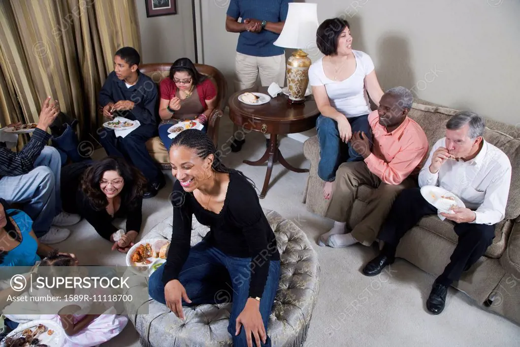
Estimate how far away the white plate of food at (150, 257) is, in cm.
198.0
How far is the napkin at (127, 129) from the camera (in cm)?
278.5
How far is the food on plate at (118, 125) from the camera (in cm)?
282.4
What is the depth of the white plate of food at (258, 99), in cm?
282.8
